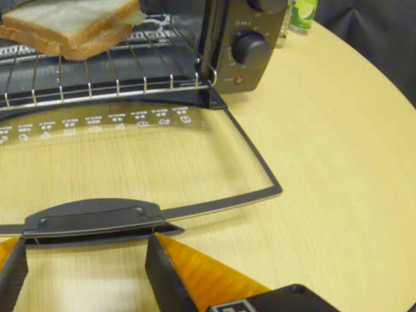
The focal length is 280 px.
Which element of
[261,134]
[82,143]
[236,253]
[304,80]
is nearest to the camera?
[236,253]

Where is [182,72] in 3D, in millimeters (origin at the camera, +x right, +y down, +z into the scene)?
(-19, -86, 250)

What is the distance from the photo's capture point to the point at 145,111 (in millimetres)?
250

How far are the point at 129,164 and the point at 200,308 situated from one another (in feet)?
0.472

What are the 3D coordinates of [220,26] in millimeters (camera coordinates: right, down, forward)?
(19, -114, 205)

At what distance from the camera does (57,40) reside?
185 millimetres

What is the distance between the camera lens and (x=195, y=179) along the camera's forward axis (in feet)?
0.687

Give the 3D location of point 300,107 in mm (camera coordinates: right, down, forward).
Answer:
(109, -57, 303)

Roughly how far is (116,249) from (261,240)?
0.319ft

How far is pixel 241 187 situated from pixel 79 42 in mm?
181

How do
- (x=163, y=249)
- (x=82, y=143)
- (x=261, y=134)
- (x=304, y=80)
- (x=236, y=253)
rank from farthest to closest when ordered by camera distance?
1. (x=304, y=80)
2. (x=261, y=134)
3. (x=82, y=143)
4. (x=236, y=253)
5. (x=163, y=249)

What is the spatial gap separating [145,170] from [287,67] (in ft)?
0.885

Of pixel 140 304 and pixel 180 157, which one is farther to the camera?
pixel 180 157

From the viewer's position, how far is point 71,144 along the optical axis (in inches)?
8.16

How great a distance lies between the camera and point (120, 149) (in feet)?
0.702

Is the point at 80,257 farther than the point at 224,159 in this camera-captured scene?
No

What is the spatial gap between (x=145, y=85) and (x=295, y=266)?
0.660 feet

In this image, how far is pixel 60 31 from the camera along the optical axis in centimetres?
18.1

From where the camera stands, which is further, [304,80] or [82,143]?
[304,80]

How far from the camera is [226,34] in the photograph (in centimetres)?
20.9

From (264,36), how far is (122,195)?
0.624ft

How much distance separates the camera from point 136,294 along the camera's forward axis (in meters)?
0.144

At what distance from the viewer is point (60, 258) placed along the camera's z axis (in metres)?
0.145
